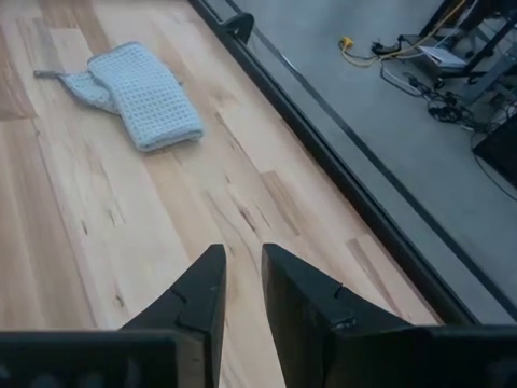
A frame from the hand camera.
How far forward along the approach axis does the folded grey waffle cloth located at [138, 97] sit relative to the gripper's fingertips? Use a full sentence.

Looking down the gripper's axis, the fingertips are behind the folded grey waffle cloth located at [138, 97] by 32.9 centimetres.

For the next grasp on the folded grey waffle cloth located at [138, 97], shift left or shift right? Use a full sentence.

With the gripper as reference, the folded grey waffle cloth located at [138, 97] sits to the left.

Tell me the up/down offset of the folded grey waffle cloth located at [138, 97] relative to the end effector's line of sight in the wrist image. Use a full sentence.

In gripper coordinates, the vertical delta from the gripper's pointing axis to the folded grey waffle cloth located at [138, 97] is 2.0 centimetres up.

